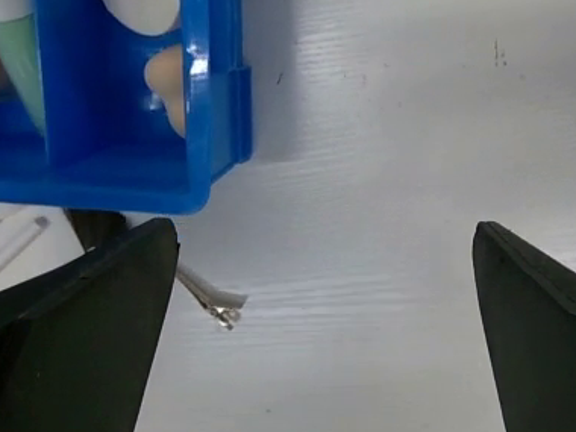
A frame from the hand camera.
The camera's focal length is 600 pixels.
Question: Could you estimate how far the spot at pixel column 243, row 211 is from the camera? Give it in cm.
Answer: about 35.3 cm

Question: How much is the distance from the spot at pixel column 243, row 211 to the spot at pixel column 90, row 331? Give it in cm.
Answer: about 24.8 cm

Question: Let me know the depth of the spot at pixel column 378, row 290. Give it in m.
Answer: about 0.349 m

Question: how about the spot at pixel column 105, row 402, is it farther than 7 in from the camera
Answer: nope

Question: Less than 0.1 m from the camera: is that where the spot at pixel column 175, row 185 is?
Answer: nope

